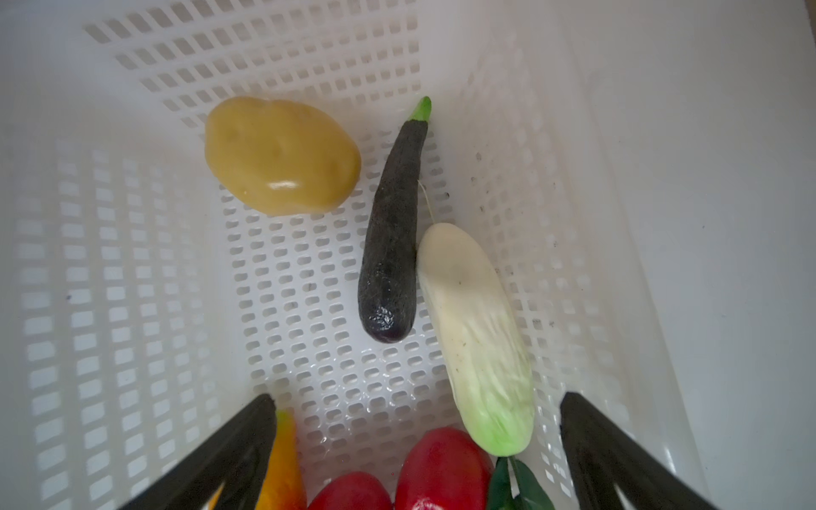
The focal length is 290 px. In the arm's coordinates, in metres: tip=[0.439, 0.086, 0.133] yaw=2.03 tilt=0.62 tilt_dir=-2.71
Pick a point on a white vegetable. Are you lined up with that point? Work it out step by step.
White vegetable: pixel (466, 298)
Going straight down, the gripper lands at: (412, 347)
Gap right in the picture ≈ 0.030 m
Gap up in the picture ≈ 0.033 m
Picture right, in the arm's axes = (cos(yaw), sin(yaw)) = (cos(2.03), sin(2.03)) = (-0.443, 0.896)
Picture up, in the arm's axes = (-sin(yaw), cos(yaw)) = (-0.896, -0.443)
Move = gap right · picture right + gap up · picture up = 0.030 · (-0.443, 0.896) + 0.033 · (-0.896, -0.443) = (-0.043, 0.012) m
Goal = tip + move = (0.439, 0.086) + (-0.043, 0.012) = (0.396, 0.098) m
Length of the move = √((-0.043)² + 0.012²) = 0.045 m
Lined up (within 0.02 m)? 0.045 ≥ 0.02, so no
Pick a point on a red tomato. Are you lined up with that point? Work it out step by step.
Red tomato: pixel (446, 471)
Going straight down, the gripper lands at: (412, 347)
Gap right in the picture ≈ 0.018 m
Gap up in the picture ≈ -0.054 m
Picture right, in the arm's axes = (cos(yaw), sin(yaw)) = (cos(2.03), sin(2.03)) = (-0.443, 0.896)
Picture up, in the arm's axes = (-sin(yaw), cos(yaw)) = (-0.896, -0.443)
Move = gap right · picture right + gap up · picture up = 0.018 · (-0.443, 0.896) + (-0.054) · (-0.896, -0.443) = (0.040, 0.040) m
Goal = tip + move = (0.439, 0.086) + (0.040, 0.040) = (0.479, 0.126) m
Length of the move = √(0.040² + 0.040²) = 0.057 m
Lined up (within 0.02 m)? 0.057 ≥ 0.02, so no
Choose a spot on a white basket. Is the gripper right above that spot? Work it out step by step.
White basket: pixel (179, 303)
Going straight down, the gripper lands at: (412, 347)
Gap right in the picture ≈ -0.143 m
Gap up in the picture ≈ 0.031 m
Picture right, in the arm's axes = (cos(yaw), sin(yaw)) = (cos(2.03), sin(2.03)) = (-0.443, 0.896)
Picture up, in the arm's axes = (-sin(yaw), cos(yaw)) = (-0.896, -0.443)
Move = gap right · picture right + gap up · picture up = -0.143 · (-0.443, 0.896) + 0.031 · (-0.896, -0.443) = (0.036, -0.142) m
Goal = tip + move = (0.439, 0.086) + (0.036, -0.142) = (0.475, -0.056) m
Length of the move = √(0.036² + (-0.142)²) = 0.146 m
Lined up (within 0.02 m)? 0.146 ≥ 0.02, so no
